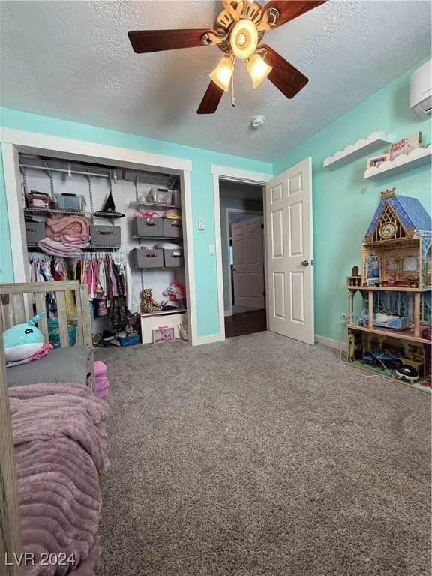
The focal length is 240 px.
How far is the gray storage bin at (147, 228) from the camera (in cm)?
281.8
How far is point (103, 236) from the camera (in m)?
2.72
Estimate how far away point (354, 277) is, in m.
1.99
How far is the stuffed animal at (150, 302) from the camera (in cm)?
301.4
